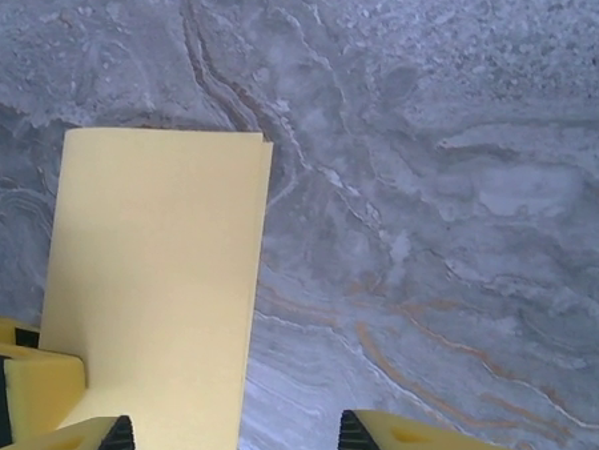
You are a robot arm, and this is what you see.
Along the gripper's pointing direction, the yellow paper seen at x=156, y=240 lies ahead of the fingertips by 114 millimeters.
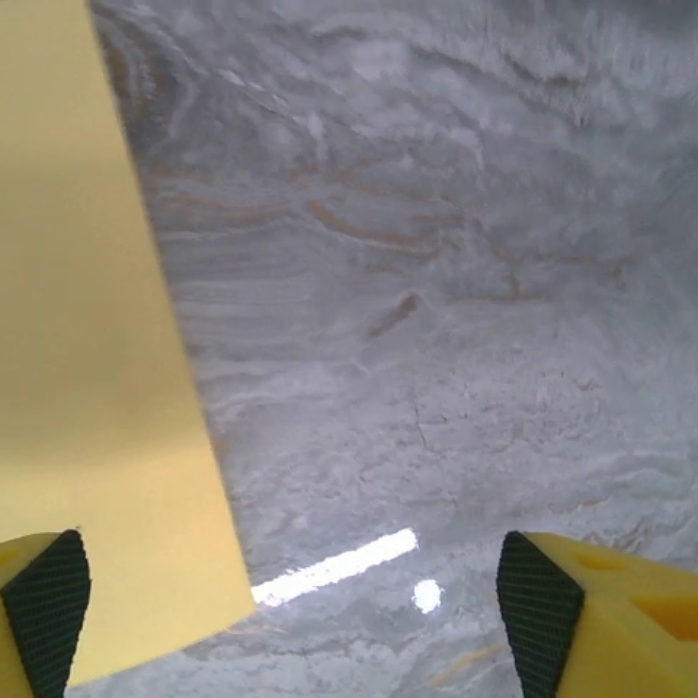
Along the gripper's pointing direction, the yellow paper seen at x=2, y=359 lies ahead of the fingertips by 78 millimeters.
